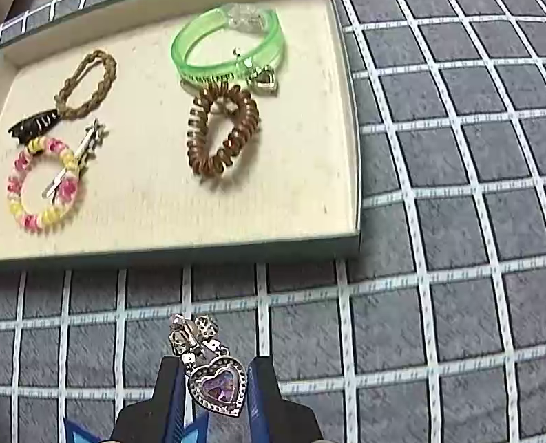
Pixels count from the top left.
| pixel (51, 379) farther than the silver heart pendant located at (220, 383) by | 8.4cm |
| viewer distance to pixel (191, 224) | 22.3cm |
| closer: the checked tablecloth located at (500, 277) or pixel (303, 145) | the checked tablecloth located at (500, 277) |
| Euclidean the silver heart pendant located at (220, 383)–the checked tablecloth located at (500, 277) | 14.3cm |
